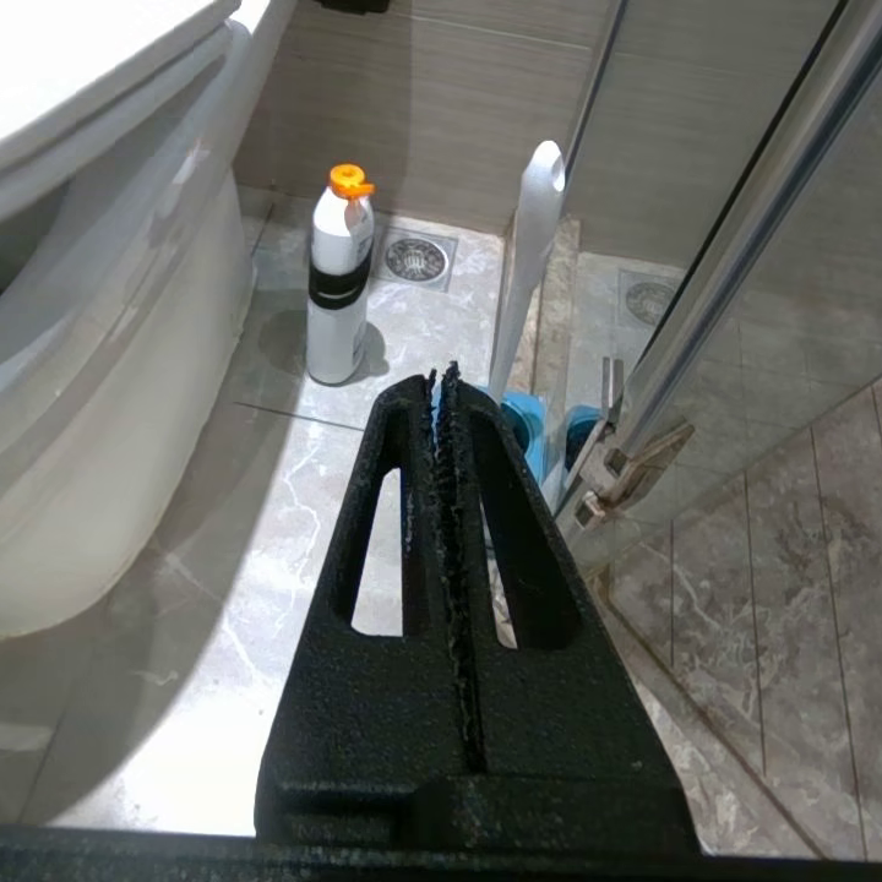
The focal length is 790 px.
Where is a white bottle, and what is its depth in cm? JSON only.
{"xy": [342, 216], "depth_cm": 65.0}
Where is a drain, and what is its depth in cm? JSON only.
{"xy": [413, 259], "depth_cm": 90.7}
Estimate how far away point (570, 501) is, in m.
0.50
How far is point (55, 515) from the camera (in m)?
0.53
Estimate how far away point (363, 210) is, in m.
0.66
